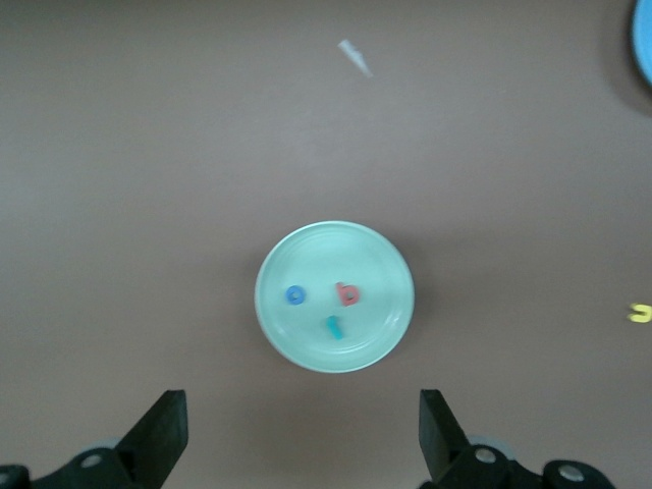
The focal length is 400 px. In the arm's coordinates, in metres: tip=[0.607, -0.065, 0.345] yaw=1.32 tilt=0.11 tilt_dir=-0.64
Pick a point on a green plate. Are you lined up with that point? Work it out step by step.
Green plate: pixel (333, 284)
Where the gripper would land: (332, 245)
Error right in the picture ≈ 0.000 m
Error up in the picture ≈ -0.052 m
Picture right, in the arm's axes = (cos(yaw), sin(yaw)) = (cos(1.32), sin(1.32)) = (0.248, 0.969)
Picture up, in the arm's axes = (-sin(yaw), cos(yaw)) = (-0.969, 0.248)
Move = error right * picture right + error up * picture up = 0.000 * (0.248, 0.969) + (-0.052) * (-0.969, 0.248) = (0.050, -0.013) m
Target = tip + move = (0.607, -0.065) + (0.050, -0.013) = (0.657, -0.078) m
Length of the move = sqrt(0.050^2 + (-0.013)^2) = 0.052 m
Lined up (within 0.02 m)? 0.052 >= 0.02, so no
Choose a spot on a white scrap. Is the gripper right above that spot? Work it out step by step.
White scrap: pixel (354, 55)
Where the gripper would land: (332, 245)
Error right in the picture ≈ 0.029 m
Error up in the picture ≈ 0.228 m
Picture right, in the arm's axes = (cos(yaw), sin(yaw)) = (cos(1.32), sin(1.32)) = (0.248, 0.969)
Picture up, in the arm's axes = (-sin(yaw), cos(yaw)) = (-0.969, 0.248)
Move = error right * picture right + error up * picture up = 0.029 * (0.248, 0.969) + 0.228 * (-0.969, 0.248) = (-0.214, 0.085) m
Target = tip + move = (0.607, -0.065) + (-0.214, 0.085) = (0.393, 0.020) m
Length of the move = sqrt((-0.214)^2 + 0.085^2) = 0.230 m
Lined up (within 0.02 m)? 0.230 >= 0.02, so no
